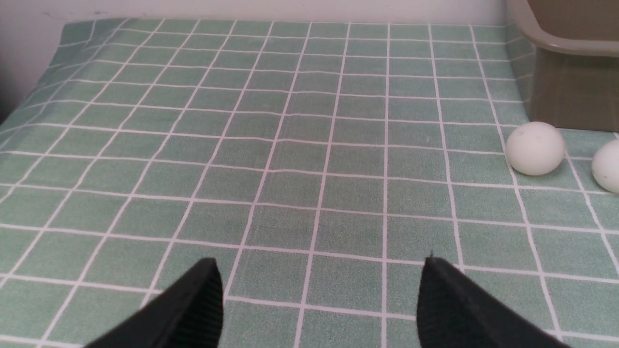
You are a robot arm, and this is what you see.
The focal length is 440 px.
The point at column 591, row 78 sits 33.8 centimeters from the camera.
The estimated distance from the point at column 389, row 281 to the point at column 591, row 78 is 23.0 centimeters.
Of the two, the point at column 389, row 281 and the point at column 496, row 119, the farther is the point at column 496, row 119.
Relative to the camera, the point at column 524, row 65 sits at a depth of 38.3 centimeters.
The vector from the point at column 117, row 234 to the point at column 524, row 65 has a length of 35.7 centimeters.
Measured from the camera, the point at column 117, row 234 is 29.9 centimeters away.
